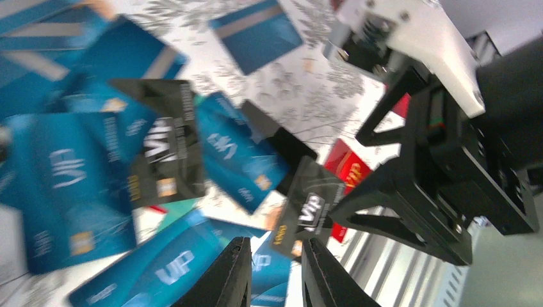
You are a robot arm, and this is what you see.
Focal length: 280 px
The blue card at pixel column 255, row 31 doesn't move. Which way, right or left, does the glossy black card at pixel column 166, row 178 need to travel in the image to reach it?
Right
In the image, should the glossy black card at pixel column 166, row 178 move up or down to reach the blue card at pixel column 255, row 31?
Up
